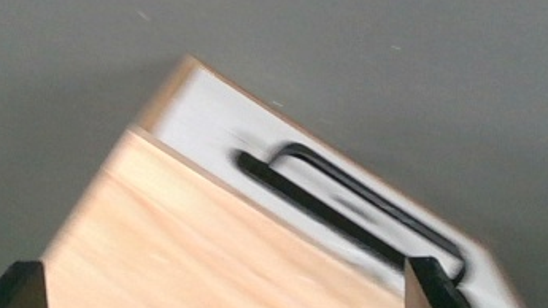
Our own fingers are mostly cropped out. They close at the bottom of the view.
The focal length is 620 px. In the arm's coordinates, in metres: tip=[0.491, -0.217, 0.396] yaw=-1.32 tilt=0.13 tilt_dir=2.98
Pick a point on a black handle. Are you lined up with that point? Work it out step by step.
Black handle: pixel (259, 170)
Going straight down, the gripper lands at: (278, 45)
Gap right in the image ~ -0.008 m
Gap up in the image ~ -0.058 m
Image right, in the arm's axes = (cos(yaw), sin(yaw)) = (cos(-1.32), sin(-1.32)) = (0.248, -0.969)
Image up, in the arm's axes = (-sin(yaw), cos(yaw)) = (0.969, 0.248)
Move = gap right * image right + gap up * image up = -0.008 * (0.248, -0.969) + (-0.058) * (0.969, 0.248) = (-0.058, -0.007) m
Goal = tip + move = (0.491, -0.217) + (-0.058, -0.007) = (0.433, -0.224) m
Length of the move = sqrt((-0.058)**2 + (-0.007)**2) = 0.058 m
Lined up (within 0.02 m)? 0.058 >= 0.02, so no
